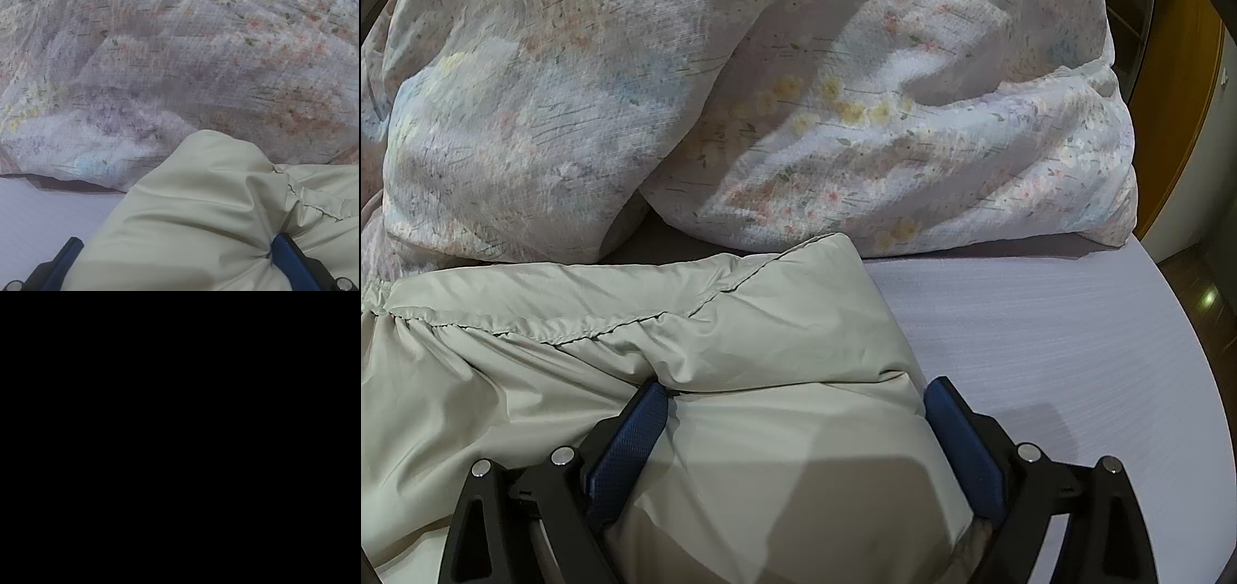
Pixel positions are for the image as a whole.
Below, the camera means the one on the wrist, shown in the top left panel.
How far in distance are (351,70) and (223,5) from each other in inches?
3.27

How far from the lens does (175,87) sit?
13.0cm

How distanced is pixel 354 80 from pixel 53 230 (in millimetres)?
230

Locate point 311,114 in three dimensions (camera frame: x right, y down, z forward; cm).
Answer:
(7.5, -2.0, 11.3)

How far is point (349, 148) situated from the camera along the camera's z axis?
11.3cm

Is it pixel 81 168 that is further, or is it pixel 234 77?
pixel 81 168

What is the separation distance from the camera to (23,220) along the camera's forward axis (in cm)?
14.7

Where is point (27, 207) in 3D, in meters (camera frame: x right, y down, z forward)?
(-0.132, 0.049, 0.157)

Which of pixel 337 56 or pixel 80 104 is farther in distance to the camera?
pixel 80 104

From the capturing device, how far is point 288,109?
0.381 ft

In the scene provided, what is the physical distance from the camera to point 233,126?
0.130 meters

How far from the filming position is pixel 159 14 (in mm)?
112

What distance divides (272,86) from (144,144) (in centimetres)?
8.9

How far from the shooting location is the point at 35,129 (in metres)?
0.155

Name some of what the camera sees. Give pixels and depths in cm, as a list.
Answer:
- puffy beige padded jacket [202, 194]: 9.8 cm
- bunched floral duvet [180, 47]: 11.8 cm

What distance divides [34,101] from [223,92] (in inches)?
5.74

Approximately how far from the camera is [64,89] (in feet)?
0.484
